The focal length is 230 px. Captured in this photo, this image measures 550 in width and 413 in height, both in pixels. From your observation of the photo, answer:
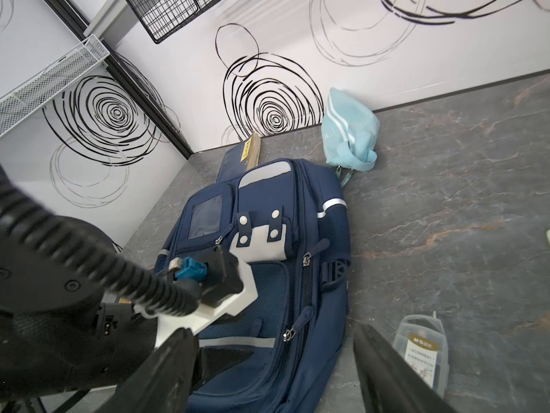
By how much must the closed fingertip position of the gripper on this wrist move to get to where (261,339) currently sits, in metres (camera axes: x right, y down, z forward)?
(-0.014, 0.089, 0.165)

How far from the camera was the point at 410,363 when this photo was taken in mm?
220

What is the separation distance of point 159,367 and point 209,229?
38.5cm

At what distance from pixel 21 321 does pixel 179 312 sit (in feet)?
0.224

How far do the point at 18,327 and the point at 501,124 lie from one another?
54.3cm

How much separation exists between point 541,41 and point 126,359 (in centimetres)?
66.6

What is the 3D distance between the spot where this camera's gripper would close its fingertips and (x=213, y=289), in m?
0.079

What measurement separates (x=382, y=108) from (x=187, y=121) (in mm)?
651

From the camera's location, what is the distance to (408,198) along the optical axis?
34.5 cm

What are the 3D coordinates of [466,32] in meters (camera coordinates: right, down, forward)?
(0.325, -0.276, 0.392)

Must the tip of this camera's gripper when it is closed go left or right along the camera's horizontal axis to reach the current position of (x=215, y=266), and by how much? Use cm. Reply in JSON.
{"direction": "left", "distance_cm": 4.2}

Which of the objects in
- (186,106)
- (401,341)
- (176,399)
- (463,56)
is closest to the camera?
(176,399)

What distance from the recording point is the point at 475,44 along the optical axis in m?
0.398

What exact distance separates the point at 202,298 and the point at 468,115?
0.478m

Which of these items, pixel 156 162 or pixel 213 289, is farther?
pixel 156 162

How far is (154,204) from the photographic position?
835 mm

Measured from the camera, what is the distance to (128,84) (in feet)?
2.474

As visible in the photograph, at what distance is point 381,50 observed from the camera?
458 millimetres

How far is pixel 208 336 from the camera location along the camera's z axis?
300 mm

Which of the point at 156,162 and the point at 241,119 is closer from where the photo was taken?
the point at 241,119

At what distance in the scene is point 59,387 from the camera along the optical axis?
0.151 meters

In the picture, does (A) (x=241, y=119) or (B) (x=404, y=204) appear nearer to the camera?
(B) (x=404, y=204)

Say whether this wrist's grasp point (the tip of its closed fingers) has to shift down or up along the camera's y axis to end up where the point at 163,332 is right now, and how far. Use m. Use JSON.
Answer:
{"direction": "down", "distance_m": 0.045}

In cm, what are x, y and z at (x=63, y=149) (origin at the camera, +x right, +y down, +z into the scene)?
(-59.2, -14.9, 63.9)

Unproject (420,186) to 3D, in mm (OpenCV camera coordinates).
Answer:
(220, -29, 349)

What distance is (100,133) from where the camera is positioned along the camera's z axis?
2.326 feet

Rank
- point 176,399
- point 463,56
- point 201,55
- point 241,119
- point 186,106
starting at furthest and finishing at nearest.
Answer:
point 186,106
point 241,119
point 201,55
point 463,56
point 176,399
